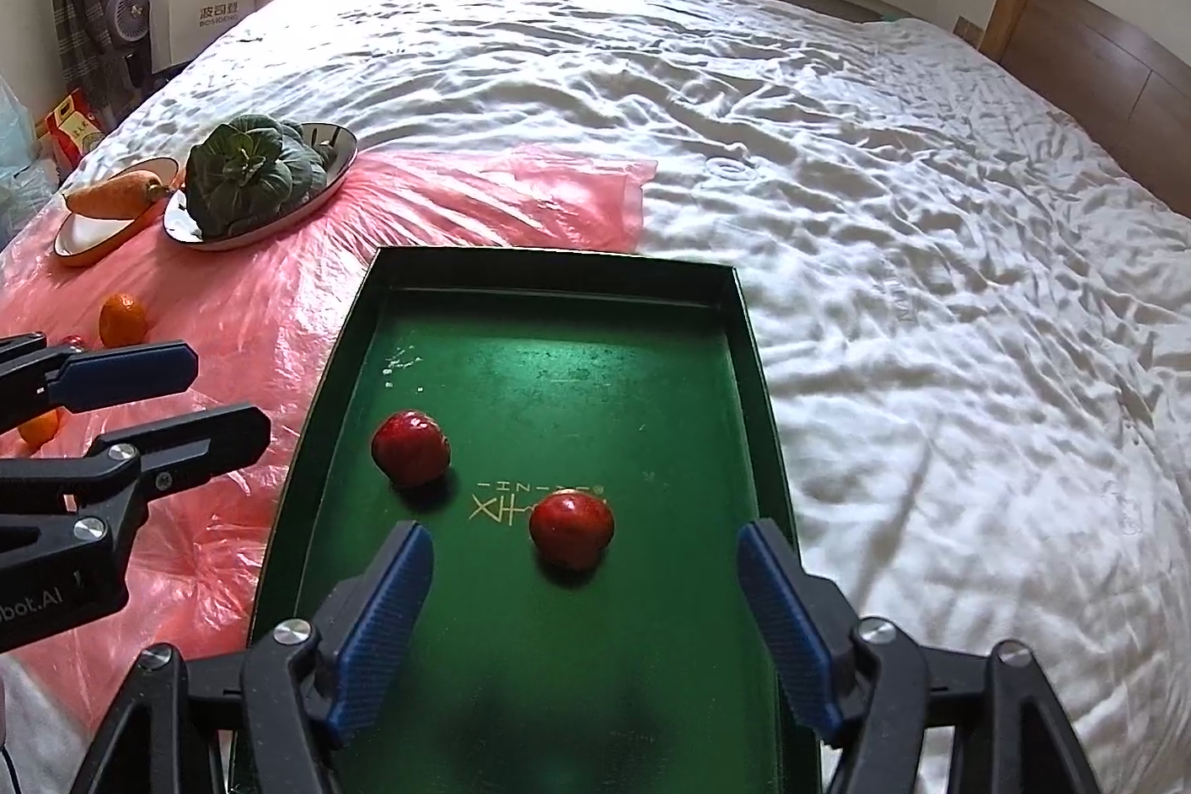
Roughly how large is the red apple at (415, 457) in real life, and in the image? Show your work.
True size ≈ 3.4 cm
Edge pixels: (389, 417), (431, 480)
Apparent size = √((431 − 389)² + (480 − 417)²) = 76 px
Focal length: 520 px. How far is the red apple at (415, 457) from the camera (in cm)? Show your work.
Distance from the camera = focal length × true size ÷ apparent size = 520 × 3.4 ÷ 76 = 23.3 cm
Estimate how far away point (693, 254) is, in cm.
34.1
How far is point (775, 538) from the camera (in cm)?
10.3
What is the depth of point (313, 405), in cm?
22.1
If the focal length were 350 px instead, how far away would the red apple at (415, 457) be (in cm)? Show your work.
Distance from the camera = focal length × true size ÷ apparent size = 350 × 3.4 ÷ 76 = 15.7 cm
